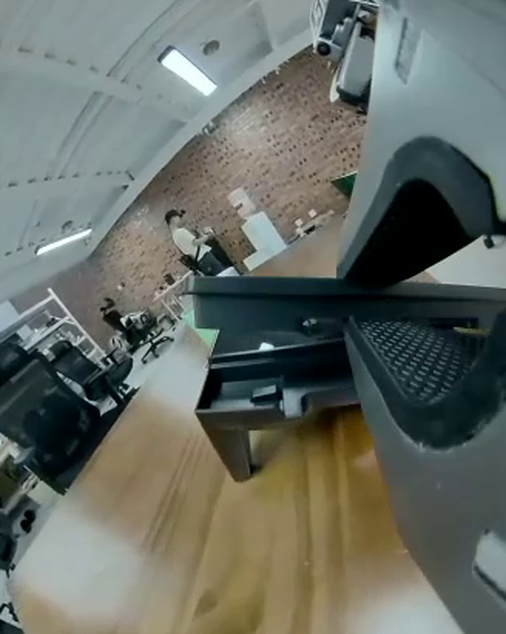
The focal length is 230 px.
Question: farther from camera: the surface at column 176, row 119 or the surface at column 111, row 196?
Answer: The surface at column 111, row 196 sits farther back.

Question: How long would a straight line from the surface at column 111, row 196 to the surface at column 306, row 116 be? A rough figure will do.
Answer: Around 3.3 metres, point to point.

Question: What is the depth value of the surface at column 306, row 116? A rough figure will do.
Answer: Depth: 2.4 metres.

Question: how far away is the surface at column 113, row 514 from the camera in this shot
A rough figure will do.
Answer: Its depth is about 0.2 metres.

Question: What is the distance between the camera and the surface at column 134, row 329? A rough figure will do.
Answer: Approximately 3.0 metres.

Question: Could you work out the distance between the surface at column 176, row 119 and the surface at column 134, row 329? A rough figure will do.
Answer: Around 3.0 metres, point to point.

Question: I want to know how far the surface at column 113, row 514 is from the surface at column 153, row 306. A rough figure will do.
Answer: I'd say 4.4 metres.

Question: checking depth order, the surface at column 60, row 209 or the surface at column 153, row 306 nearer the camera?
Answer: The closer one is the surface at column 60, row 209.

